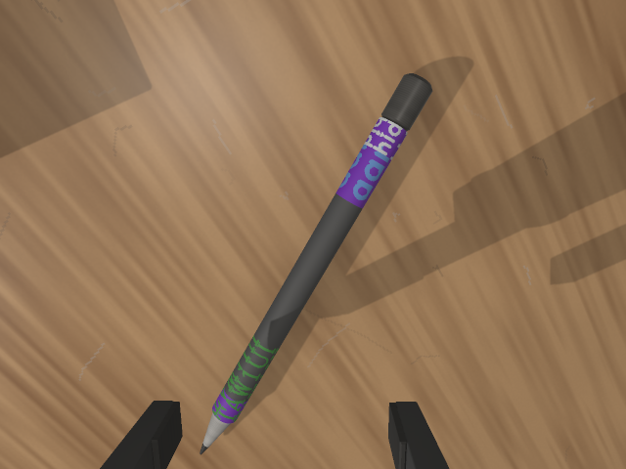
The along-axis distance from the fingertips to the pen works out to 0.8 inches.
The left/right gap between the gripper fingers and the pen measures 0.3 inches to the right.
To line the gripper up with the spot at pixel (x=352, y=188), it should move 0.7 inches to the right and 2.2 inches up.
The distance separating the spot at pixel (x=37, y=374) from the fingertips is 3.1 inches.
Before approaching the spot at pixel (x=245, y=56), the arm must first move 0.4 inches to the left and 3.6 inches up.
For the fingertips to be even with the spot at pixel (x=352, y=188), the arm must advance 0.8 inches.
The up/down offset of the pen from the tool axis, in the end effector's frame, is 1.5 inches up.
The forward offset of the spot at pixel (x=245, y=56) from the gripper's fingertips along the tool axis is 0.8 inches.
